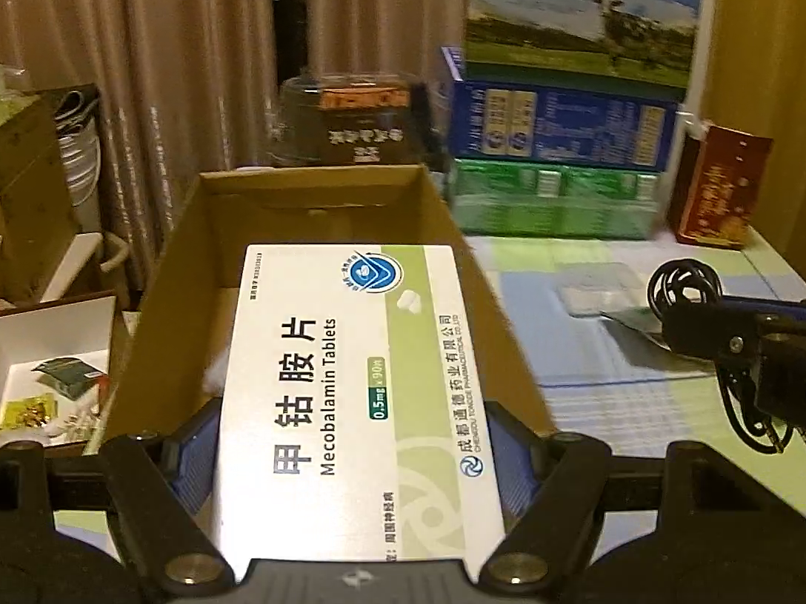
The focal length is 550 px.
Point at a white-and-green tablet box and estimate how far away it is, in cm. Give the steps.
Position in the image: (359, 397)
Opposite edges: (221, 409), (481, 403)
Span in pixels = √((481 - 221)² + (409 - 403)²) = 260 px
Physical span ≈ 6.7 cm
Depth = focal length · physical span / span in pixels = 550 · 6.7 / 260 = 14.2 cm
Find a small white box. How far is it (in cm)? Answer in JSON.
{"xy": [26, 364], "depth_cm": 82.1}
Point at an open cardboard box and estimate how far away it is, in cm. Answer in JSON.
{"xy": [309, 197], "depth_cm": 50.7}
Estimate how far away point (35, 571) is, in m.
0.05
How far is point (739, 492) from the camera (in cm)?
6.9
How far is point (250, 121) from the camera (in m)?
1.61
